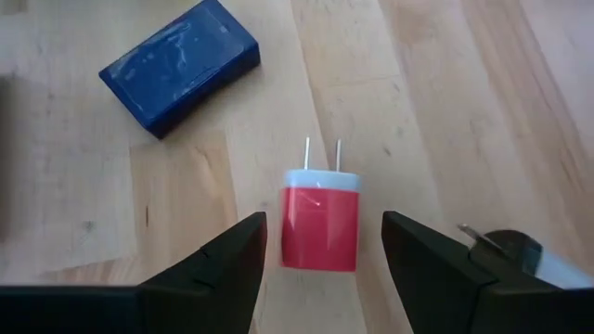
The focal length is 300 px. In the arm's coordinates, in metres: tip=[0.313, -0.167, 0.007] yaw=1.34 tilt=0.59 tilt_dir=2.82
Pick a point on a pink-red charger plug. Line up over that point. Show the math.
Pink-red charger plug: at (320, 223)
Where the gripper would land: (327, 222)
Error right in the picture: about -0.004 m
Error up in the picture: about -0.001 m
Picture right, in the arm's axes = (cos(yaw), sin(yaw)) = (cos(1.34), sin(1.34)) = (0.229, 0.973)
Picture up, in the arm's axes = (-sin(yaw), cos(yaw)) = (-0.973, 0.229)
Move = error right * picture right + error up * picture up = -0.004 * (0.229, 0.973) + (-0.001) * (-0.973, 0.229) = (0.000, -0.004) m
Goal = tip + move = (0.313, -0.167) + (0.000, -0.004) = (0.313, -0.171) m
Distance to move = sqrt(0.000^2 + (-0.004)^2) = 0.004 m
Lined up already (within 0.02 m)? 0.004 < 0.02, so yes
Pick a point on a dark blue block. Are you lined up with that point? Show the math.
Dark blue block: at (181, 65)
Where the gripper would land: (327, 222)
Error right in the picture: about -0.060 m
Error up in the picture: about 0.066 m
Picture right, in the arm's axes = (cos(yaw), sin(yaw)) = (cos(1.34), sin(1.34)) = (0.229, 0.973)
Picture up, in the arm's axes = (-sin(yaw), cos(yaw)) = (-0.973, 0.229)
Move = error right * picture right + error up * picture up = -0.060 * (0.229, 0.973) + 0.066 * (-0.973, 0.229) = (-0.078, -0.043) m
Goal = tip + move = (0.313, -0.167) + (-0.078, -0.043) = (0.235, -0.210) m
Distance to move = sqrt((-0.078)^2 + (-0.043)^2) = 0.089 m
Lined up (within 0.02 m)? 0.089 >= 0.02, so no
